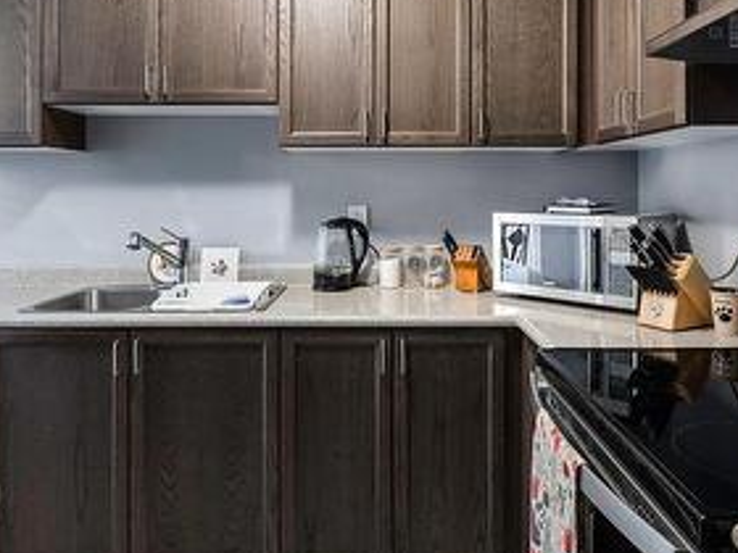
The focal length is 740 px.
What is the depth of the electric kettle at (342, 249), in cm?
281.2
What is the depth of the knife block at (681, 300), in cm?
197.3
